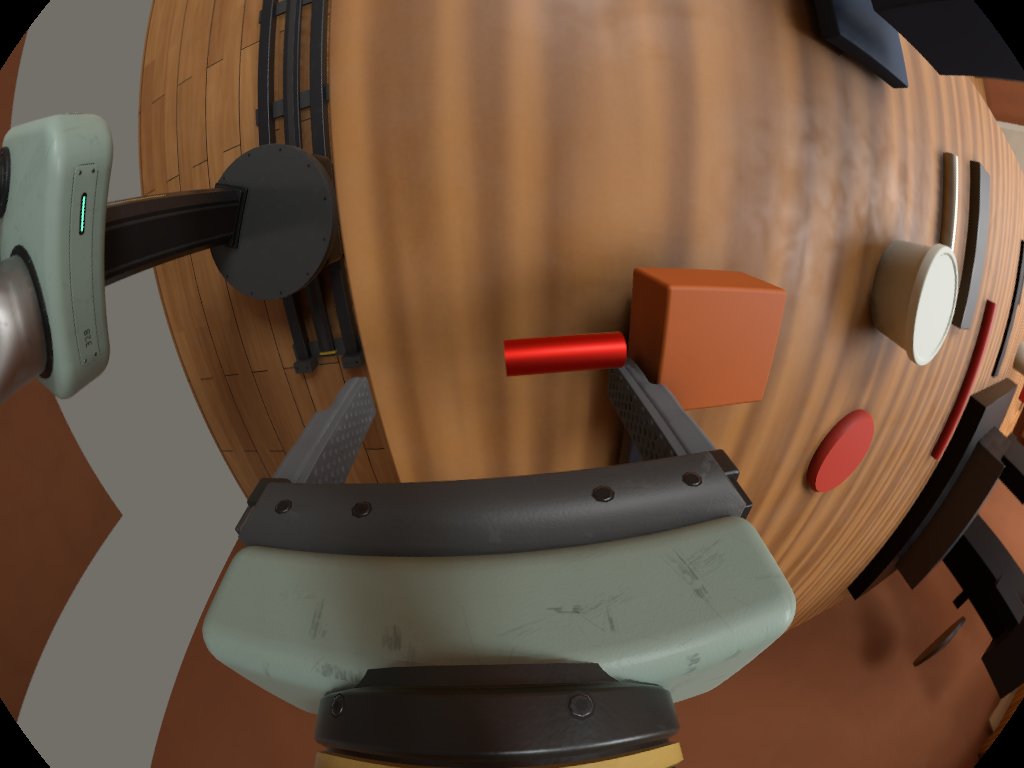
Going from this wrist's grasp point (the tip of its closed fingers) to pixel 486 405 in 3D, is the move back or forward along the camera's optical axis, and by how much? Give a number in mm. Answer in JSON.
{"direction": "forward", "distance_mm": 51}

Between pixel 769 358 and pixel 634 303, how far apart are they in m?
0.068

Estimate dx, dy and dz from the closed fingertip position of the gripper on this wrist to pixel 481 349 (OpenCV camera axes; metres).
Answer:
(-0.006, -0.020, 0.034)

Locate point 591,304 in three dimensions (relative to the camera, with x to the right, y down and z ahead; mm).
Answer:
(43, -43, 189)

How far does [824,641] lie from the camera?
0.614 metres

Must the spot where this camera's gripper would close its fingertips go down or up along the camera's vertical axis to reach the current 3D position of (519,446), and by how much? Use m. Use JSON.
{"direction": "down", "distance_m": 0.040}

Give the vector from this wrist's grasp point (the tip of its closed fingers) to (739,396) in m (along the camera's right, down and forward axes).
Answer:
(0.114, 0.005, -0.022)

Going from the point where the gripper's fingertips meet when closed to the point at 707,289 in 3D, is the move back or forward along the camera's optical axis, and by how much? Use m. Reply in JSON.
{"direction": "back", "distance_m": 0.046}

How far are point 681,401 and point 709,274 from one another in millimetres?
57

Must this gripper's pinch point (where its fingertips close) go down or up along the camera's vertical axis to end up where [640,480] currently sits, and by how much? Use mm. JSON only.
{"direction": "down", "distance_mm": 20}

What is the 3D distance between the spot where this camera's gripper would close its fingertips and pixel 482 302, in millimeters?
48

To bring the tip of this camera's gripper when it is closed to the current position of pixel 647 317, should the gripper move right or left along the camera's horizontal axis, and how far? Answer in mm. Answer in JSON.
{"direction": "right", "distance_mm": 66}

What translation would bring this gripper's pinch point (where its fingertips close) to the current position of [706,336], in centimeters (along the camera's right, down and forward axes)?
(8.7, -1.9, -3.7)

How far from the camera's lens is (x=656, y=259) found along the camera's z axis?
17.8 cm

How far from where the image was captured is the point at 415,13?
0.351ft

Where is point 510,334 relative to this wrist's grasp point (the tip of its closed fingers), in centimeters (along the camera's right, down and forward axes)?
(1.0, -2.7, 3.1)

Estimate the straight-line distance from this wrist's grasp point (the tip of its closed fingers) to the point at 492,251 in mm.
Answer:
68

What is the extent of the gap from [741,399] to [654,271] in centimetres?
7.1

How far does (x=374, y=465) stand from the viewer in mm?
1372

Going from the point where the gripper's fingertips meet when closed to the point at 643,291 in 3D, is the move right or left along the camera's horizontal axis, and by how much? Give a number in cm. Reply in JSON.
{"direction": "right", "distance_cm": 6.5}
